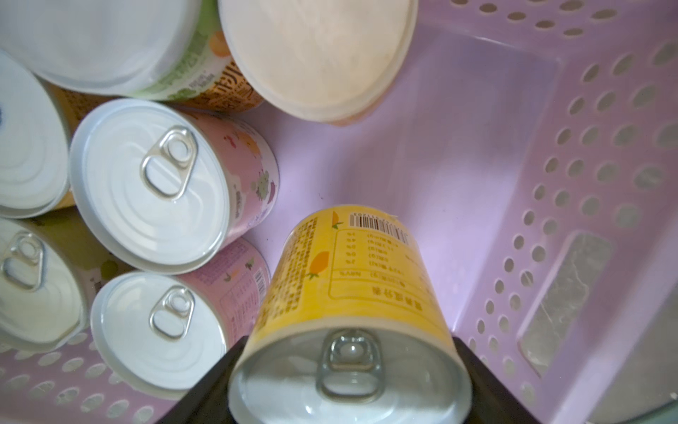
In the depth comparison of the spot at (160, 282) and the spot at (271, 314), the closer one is the spot at (271, 314).
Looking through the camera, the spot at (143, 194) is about 115 mm away.
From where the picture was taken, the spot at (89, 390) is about 144 mm away.
